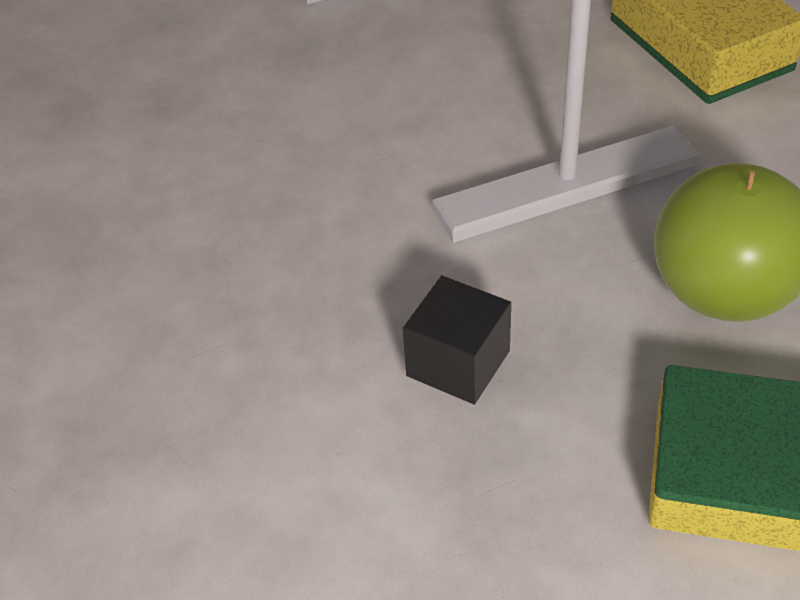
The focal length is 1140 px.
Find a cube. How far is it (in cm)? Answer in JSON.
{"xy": [457, 339], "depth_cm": 55.7}
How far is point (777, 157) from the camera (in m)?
0.692
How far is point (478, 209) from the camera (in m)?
0.657
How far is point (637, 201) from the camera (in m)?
0.672
